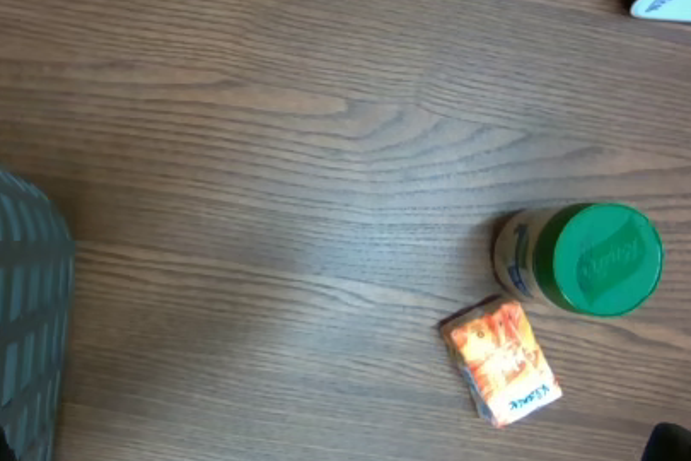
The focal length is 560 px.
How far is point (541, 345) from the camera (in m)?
0.398
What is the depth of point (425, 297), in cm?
39.1
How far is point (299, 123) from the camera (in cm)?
37.9
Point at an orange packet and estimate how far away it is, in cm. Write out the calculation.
Position in the image: (495, 352)
Endpoints: (474, 308), (527, 414)
Span in pixels = sqrt((527 - 474)**2 + (414 - 308)**2) = 119 px
Physical span ~ 7.9 cm
Depth = focal length * physical span / span in pixels = 560 * 7.9 / 119 = 37.2 cm
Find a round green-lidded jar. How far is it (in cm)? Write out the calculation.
Position in the image: (579, 253)
Endpoints: (493, 260), (662, 260)
Span in pixels = 662 - 493 = 169 px
Physical span ~ 9.9 cm
Depth = focal length * physical span / span in pixels = 560 * 9.9 / 169 = 32.8 cm
